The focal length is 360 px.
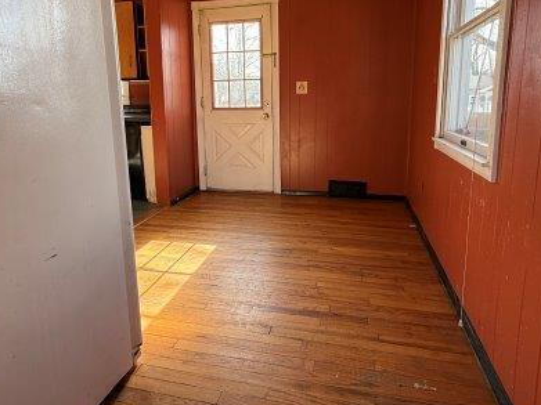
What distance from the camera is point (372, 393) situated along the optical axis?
155 cm

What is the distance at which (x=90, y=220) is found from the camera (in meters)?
1.31

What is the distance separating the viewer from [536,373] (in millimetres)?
1234

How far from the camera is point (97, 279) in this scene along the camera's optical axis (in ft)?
4.52

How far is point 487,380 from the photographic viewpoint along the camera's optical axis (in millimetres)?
1595

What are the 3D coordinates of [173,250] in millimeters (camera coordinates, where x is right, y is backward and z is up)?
(-730, -2817, -344)

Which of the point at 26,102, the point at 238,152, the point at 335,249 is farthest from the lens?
the point at 238,152

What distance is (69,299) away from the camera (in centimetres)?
125

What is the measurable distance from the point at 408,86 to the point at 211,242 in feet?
8.17

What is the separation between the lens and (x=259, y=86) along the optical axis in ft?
12.8

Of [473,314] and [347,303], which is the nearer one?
[473,314]

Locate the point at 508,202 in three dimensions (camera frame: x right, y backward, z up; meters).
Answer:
(0.92, -1.41, 0.01)

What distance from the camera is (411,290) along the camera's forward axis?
223 cm

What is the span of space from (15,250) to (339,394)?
1261mm

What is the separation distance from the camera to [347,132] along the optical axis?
3.86m

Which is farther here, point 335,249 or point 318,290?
point 335,249

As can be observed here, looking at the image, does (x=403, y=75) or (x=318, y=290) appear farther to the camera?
(x=403, y=75)

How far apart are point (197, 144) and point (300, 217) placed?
1.66 metres

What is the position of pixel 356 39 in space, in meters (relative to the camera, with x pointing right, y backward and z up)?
(0.90, -3.54, 1.71)

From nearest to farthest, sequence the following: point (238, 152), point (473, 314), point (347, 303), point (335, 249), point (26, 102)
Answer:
point (26, 102), point (473, 314), point (347, 303), point (335, 249), point (238, 152)

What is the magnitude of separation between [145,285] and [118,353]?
0.82 metres

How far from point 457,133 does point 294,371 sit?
1.73m

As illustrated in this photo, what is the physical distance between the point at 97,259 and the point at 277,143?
294 centimetres
